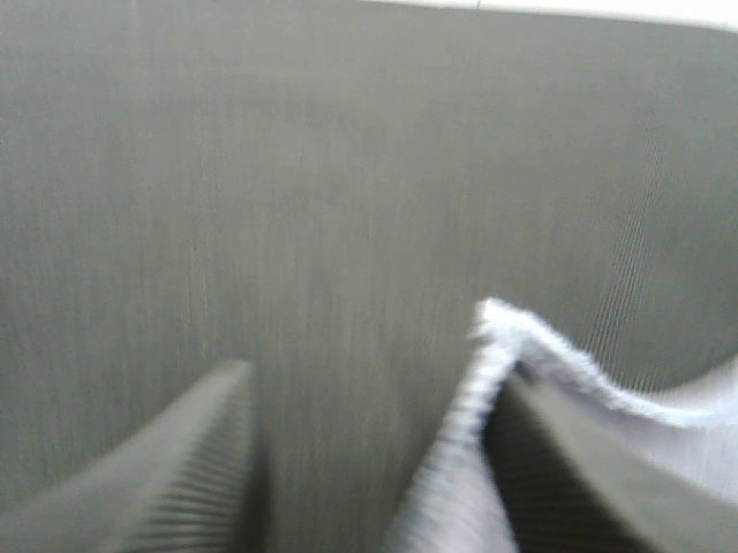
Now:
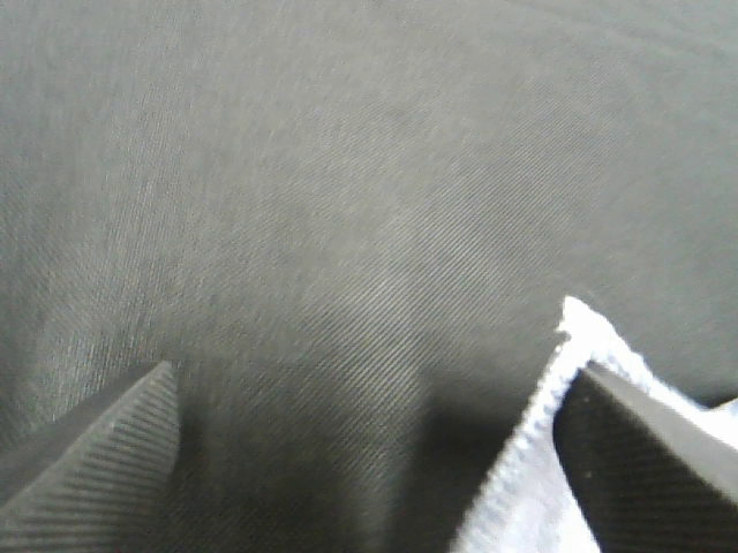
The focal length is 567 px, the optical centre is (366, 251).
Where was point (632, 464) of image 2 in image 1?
on the gripper
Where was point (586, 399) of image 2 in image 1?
on the gripper
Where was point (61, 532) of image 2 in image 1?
on the gripper
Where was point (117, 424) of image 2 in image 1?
on the gripper
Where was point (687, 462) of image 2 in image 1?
on the gripper
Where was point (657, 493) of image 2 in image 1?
on the gripper
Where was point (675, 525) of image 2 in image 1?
on the gripper
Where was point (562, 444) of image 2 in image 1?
on the gripper
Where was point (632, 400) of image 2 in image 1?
on the gripper
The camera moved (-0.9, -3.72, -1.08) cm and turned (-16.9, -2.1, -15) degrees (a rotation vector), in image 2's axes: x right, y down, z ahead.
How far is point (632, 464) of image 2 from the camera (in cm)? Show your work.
In image 1: it moves with the camera, so can't triangulate
Estimated depth ≈ 9.3 cm
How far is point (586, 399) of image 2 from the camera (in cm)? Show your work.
In image 1: it moves with the camera, so can't triangulate
Estimated depth ≈ 10.8 cm
